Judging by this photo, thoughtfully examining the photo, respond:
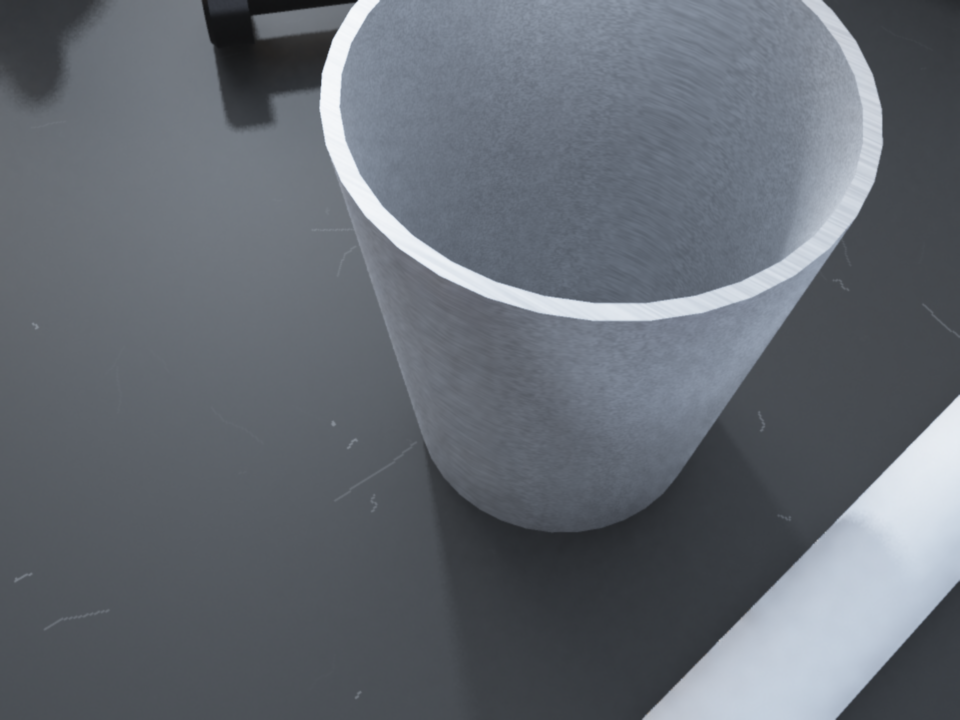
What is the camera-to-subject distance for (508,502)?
25.6 centimetres

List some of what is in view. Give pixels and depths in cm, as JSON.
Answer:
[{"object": "cup", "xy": [590, 211], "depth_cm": 27.5}]

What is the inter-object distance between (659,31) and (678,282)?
0.196 feet

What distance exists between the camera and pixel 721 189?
0.249m

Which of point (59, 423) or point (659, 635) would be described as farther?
point (59, 423)

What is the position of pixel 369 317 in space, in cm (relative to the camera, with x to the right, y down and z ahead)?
(-2.6, -1.0, 29.7)

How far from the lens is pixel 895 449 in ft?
0.918

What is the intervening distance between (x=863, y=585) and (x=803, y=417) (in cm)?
5.7

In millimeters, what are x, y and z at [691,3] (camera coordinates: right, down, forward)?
(39, -66, 229)

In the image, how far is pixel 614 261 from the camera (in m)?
0.284

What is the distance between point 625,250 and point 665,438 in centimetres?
6.7

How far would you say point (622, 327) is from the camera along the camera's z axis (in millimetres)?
178

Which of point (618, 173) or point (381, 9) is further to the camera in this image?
point (618, 173)

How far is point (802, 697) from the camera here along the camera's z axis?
0.224 meters

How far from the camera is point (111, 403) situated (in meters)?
0.282

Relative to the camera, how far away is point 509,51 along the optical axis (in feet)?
0.790

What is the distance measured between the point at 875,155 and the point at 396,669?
0.135 meters

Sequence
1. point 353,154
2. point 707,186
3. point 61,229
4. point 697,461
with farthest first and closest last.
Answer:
point 61,229 > point 697,461 > point 707,186 > point 353,154
